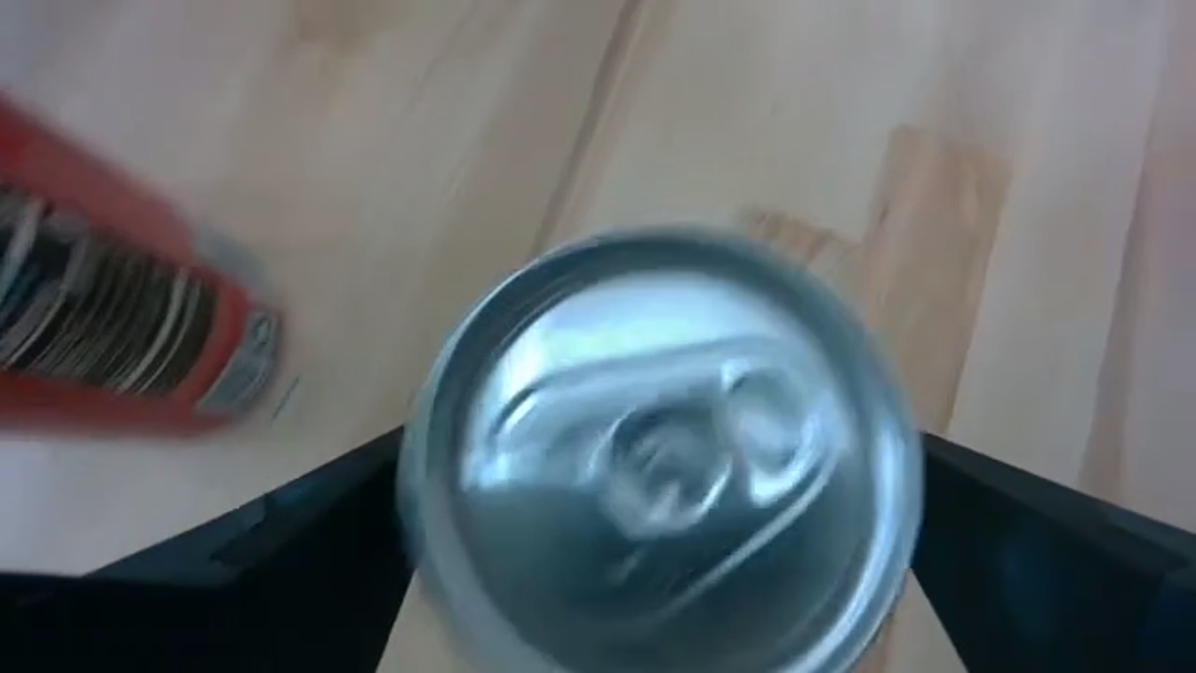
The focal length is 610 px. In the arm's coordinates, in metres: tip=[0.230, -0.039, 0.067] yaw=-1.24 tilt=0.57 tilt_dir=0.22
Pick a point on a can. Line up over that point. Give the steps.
Can: pixel (662, 460)
Where the gripper would land: (659, 447)
Gap right in the picture ~ -0.003 m
Gap up in the picture ~ -0.002 m
Picture right, in the arm's axes = (cos(yaw), sin(yaw)) = (cos(-1.24), sin(-1.24)) = (0.325, -0.946)
Picture up, in the arm's axes = (-sin(yaw), cos(yaw)) = (0.946, 0.325)
Move = gap right * picture right + gap up * picture up = -0.003 * (0.325, -0.946) + (-0.002) * (0.946, 0.325) = (-0.003, 0.002) m
Target = tip + move = (0.230, -0.039) + (-0.003, 0.002) = (0.227, -0.037) m
Length of the move = sqrt((-0.003)**2 + 0.002**2) = 0.004 m
Lined up before moving (within 0.02 m)? 0.004 < 0.02, so yes
